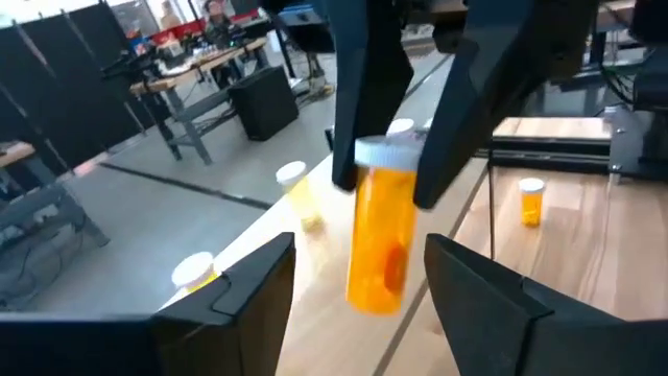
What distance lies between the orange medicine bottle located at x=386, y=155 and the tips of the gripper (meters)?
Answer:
0.036 m from the fingertips.
